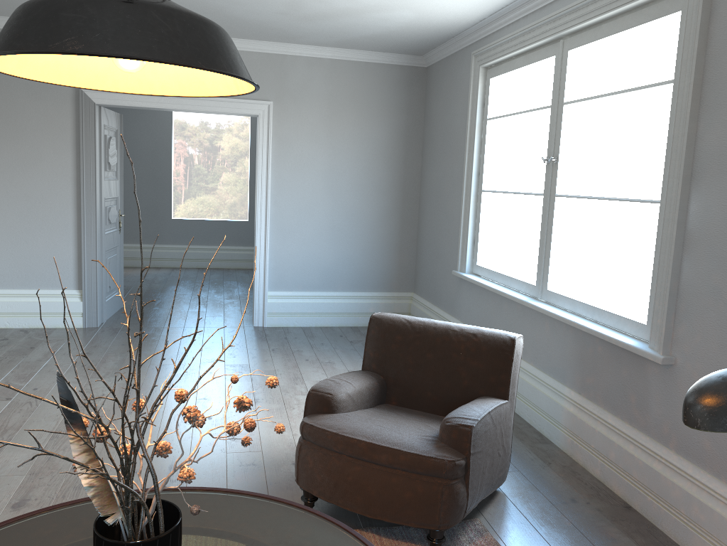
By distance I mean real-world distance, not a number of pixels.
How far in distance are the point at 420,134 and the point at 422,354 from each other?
12.2ft

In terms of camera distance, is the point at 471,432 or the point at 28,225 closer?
the point at 471,432

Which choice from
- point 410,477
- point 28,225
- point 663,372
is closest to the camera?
point 410,477

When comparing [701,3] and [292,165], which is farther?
[292,165]

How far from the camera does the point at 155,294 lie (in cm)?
769

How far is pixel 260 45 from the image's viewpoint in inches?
233

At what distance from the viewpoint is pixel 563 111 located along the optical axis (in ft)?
12.7

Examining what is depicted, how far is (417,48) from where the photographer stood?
5893 millimetres

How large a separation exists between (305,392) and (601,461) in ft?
6.60

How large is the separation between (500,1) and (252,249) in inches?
263

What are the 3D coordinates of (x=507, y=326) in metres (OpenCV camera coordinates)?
(1.02, 0.41, 4.46)

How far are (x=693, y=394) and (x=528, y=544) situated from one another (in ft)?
6.79

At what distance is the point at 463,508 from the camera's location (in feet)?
8.24

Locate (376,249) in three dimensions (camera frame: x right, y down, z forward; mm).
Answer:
(135, -196, 6488)

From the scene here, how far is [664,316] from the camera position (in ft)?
9.31

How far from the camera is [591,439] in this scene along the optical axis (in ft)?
11.1

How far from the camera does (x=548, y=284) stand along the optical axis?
401 centimetres

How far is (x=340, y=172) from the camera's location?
6.29 m

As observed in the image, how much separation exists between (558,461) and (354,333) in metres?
2.97

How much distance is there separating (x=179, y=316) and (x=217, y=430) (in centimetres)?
309

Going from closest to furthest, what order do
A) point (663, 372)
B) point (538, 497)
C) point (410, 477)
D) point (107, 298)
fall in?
point (410, 477), point (663, 372), point (538, 497), point (107, 298)

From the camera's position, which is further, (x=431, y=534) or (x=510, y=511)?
(x=510, y=511)

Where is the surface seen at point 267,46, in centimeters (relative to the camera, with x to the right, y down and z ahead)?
(-91, -209, 593)
